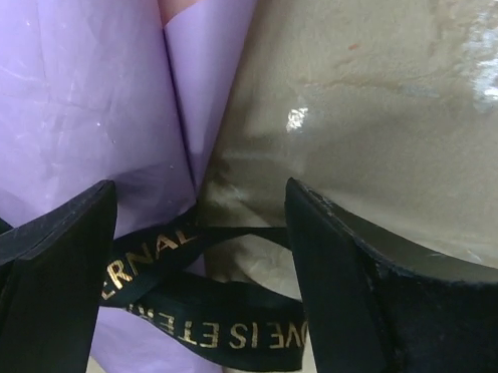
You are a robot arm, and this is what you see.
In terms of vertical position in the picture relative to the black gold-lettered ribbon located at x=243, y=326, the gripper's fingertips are further up.
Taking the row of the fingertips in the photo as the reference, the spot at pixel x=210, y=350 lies below it.
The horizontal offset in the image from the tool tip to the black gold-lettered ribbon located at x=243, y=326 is 17 millimeters to the right.
